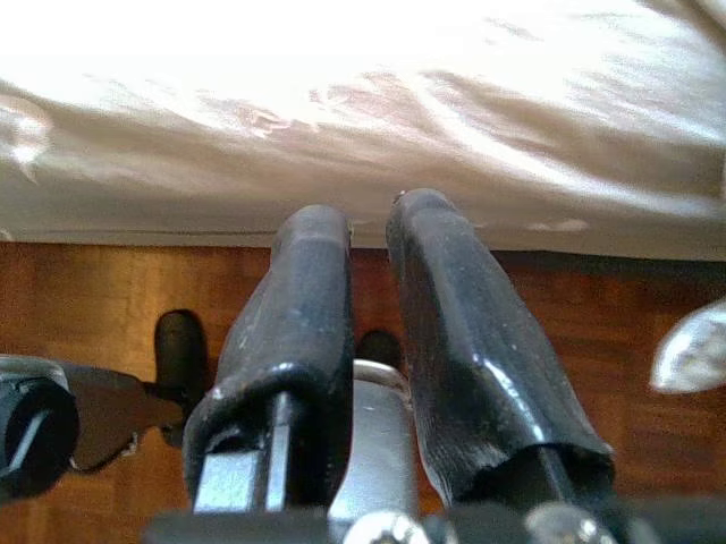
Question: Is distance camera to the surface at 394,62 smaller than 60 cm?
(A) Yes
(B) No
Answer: (A) Yes

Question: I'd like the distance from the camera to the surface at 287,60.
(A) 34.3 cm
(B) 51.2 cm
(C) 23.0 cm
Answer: (C) 23.0 cm

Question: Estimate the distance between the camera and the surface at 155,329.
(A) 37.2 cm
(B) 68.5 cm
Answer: (B) 68.5 cm

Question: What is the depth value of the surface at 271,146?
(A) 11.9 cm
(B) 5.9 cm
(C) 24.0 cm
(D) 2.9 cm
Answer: (C) 24.0 cm

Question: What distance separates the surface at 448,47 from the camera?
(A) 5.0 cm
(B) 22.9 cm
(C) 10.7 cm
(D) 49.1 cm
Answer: (B) 22.9 cm

